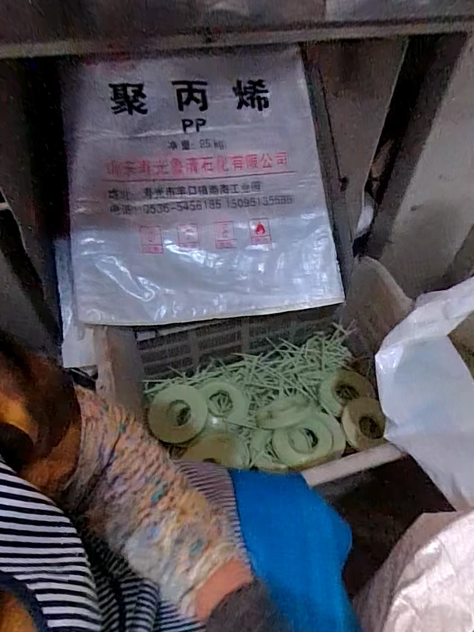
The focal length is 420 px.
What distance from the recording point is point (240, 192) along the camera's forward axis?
3.145 ft

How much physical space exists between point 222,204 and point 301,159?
21.8 cm

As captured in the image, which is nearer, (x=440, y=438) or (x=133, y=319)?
(x=440, y=438)

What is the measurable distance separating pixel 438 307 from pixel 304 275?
349 millimetres

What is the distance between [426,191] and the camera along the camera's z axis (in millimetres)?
819

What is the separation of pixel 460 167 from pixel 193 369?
2.329 ft

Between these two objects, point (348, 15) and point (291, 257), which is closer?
point (348, 15)

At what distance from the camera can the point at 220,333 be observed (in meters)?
0.966

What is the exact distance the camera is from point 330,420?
931mm

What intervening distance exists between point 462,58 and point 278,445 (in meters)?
0.775

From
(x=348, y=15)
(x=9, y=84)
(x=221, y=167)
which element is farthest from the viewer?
(x=221, y=167)

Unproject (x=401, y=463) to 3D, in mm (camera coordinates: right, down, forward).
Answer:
(258, 232, 660)

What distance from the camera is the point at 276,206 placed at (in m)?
0.974

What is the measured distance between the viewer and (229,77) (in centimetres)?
101.5

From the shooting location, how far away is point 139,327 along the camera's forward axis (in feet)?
2.851

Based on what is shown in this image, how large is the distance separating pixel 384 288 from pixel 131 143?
649 mm

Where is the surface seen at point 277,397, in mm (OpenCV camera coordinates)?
(99, 201, 1028)

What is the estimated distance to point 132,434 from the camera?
39.0 cm

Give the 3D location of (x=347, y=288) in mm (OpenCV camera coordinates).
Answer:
(260, -64, 987)

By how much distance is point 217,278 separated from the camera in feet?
3.058

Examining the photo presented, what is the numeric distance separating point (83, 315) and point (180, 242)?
0.258 meters

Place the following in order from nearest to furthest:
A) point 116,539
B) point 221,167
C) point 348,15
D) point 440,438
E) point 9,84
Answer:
1. point 116,539
2. point 348,15
3. point 440,438
4. point 9,84
5. point 221,167
